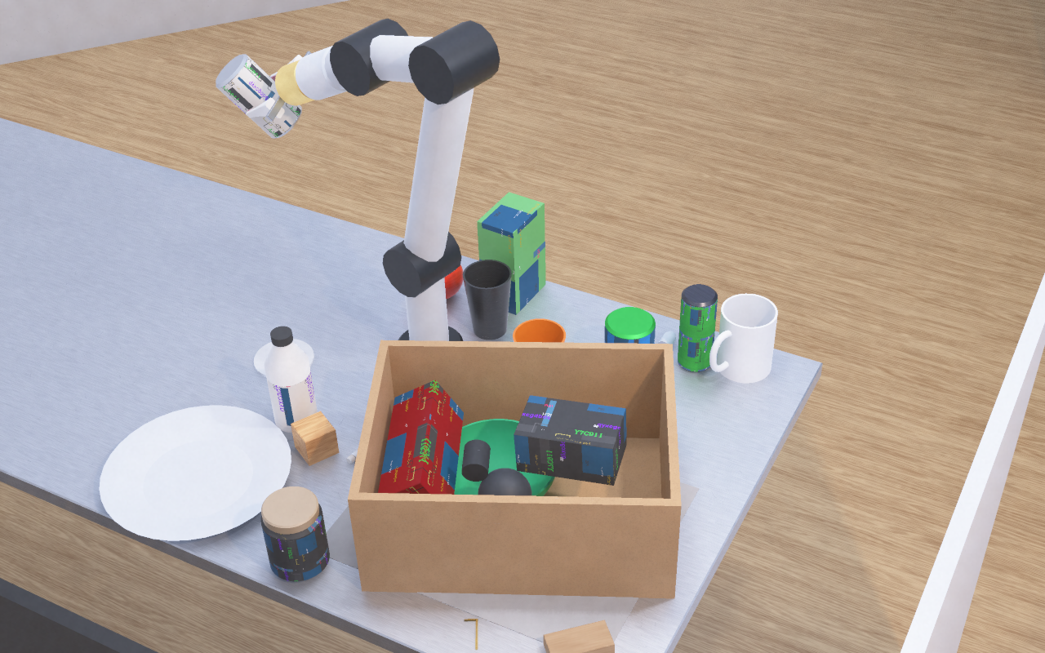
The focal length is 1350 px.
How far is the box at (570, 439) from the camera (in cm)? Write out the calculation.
Real size ≈ 14.2 cm
Opposite edges: (515, 432), (625, 447)
Apparent size = √((625 − 515)² + (447 − 432)²) = 111 px
Distance from the camera = focal length × real size ÷ apparent size = 1350 × 14.2 ÷ 111 = 172.7 cm
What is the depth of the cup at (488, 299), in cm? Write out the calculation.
Real size ≈ 6.2 cm
Opposite edges: (468, 299), (509, 299)
Apparent size = 509 − 468 = 41 px
Distance from the camera = focal length × real size ÷ apparent size = 1350 × 6.2 ÷ 41 = 204.1 cm
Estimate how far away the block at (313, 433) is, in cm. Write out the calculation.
Real size ≈ 6.5 cm
Opposite edges: (306, 417), (324, 459)
Apparent size = √((324 − 306)² + (459 − 417)²) = 46 px
Distance from the camera = focal length × real size ÷ apparent size = 1350 × 6.5 ÷ 46 = 190.8 cm
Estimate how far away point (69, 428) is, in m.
1.983
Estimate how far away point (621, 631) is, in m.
1.671
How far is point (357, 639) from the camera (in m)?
2.624
